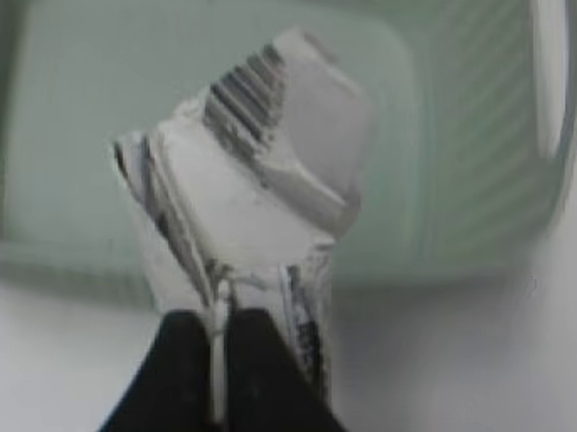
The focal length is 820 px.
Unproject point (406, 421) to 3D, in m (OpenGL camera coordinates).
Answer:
(0.041, -0.072, -0.297)

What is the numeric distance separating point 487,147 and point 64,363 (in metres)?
0.16

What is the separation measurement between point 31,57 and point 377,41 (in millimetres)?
137

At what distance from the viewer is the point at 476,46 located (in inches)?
11.18

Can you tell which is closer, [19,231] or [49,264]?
[49,264]

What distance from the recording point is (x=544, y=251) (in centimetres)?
32.1

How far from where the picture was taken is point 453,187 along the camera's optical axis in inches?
11.65

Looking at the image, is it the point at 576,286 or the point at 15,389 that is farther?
the point at 576,286

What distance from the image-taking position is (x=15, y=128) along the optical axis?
1.013 ft

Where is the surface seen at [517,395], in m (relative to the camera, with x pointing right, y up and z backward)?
(0.081, -0.064, -0.304)

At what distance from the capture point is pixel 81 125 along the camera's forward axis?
31.2cm

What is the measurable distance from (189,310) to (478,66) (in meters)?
0.19

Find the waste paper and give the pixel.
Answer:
[251, 180]

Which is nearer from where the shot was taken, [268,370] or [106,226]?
[268,370]

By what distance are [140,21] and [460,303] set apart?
165mm

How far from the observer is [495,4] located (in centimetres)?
27.3

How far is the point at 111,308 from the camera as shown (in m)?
0.29

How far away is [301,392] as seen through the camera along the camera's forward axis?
95 millimetres
